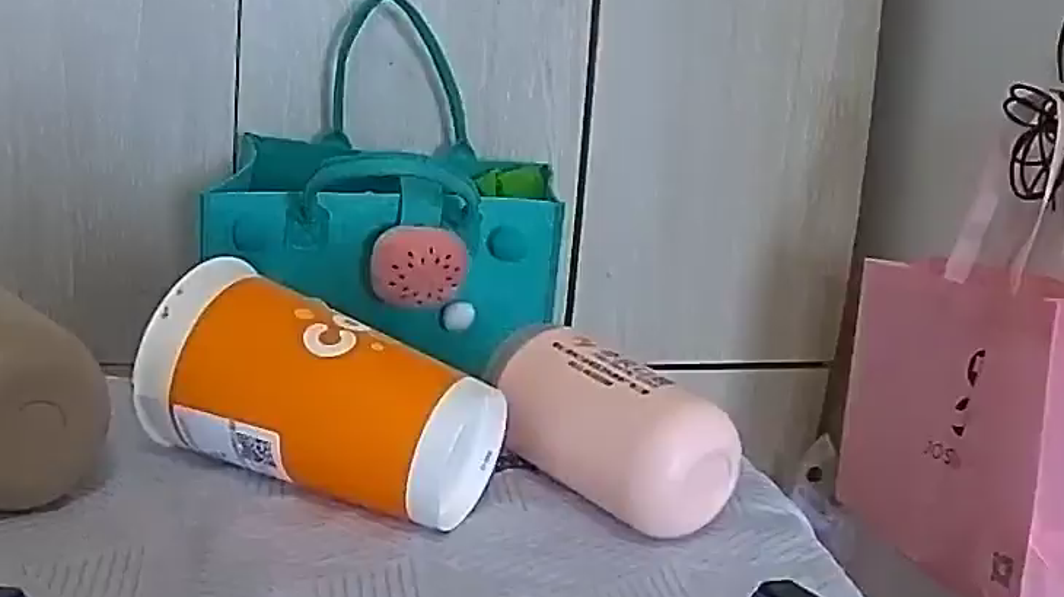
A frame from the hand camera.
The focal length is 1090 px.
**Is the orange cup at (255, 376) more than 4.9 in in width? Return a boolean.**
false

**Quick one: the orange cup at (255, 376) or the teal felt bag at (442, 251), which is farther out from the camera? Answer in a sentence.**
The teal felt bag is the farther one.

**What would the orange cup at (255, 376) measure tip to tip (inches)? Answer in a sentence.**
I'd guess 5.9 in.

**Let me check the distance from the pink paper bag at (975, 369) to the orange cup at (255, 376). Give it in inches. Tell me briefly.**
About 27.8 in.

